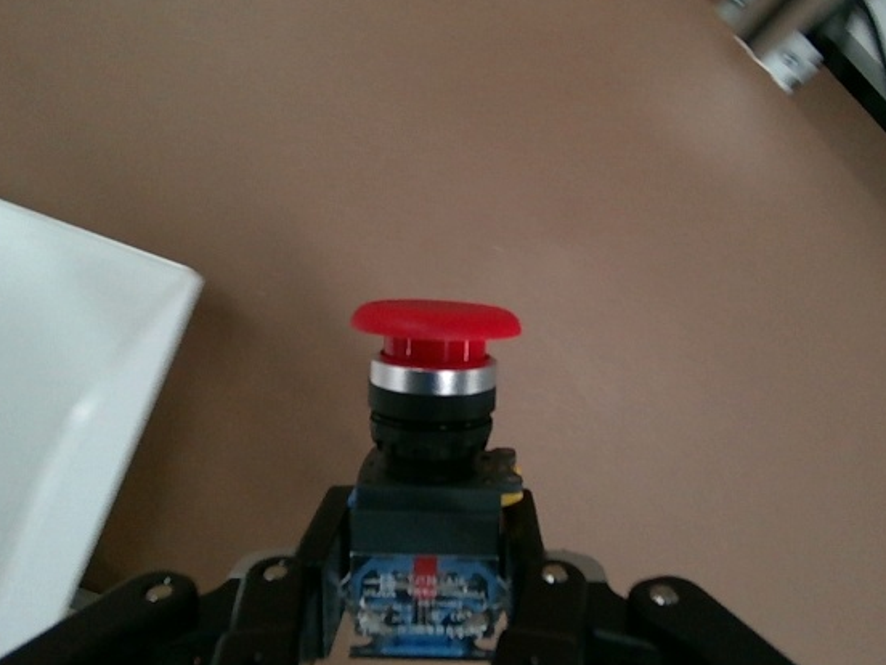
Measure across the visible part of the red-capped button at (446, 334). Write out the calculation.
Real size ~ 3.2 cm
Edge pixels: (379, 334), (517, 334)
Size in pixels = 517 - 379 = 138 px
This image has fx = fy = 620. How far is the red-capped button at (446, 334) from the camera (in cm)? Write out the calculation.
Depth = focal length * real size / size in pixels = 620 * 3.2 / 138 = 14.4 cm
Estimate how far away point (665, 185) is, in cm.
43.9
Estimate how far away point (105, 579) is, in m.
0.41
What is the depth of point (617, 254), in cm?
43.6
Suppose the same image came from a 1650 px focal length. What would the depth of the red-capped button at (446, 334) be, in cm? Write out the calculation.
Depth = focal length * real size / size in pixels = 1650 * 3.2 / 138 = 38.3 cm
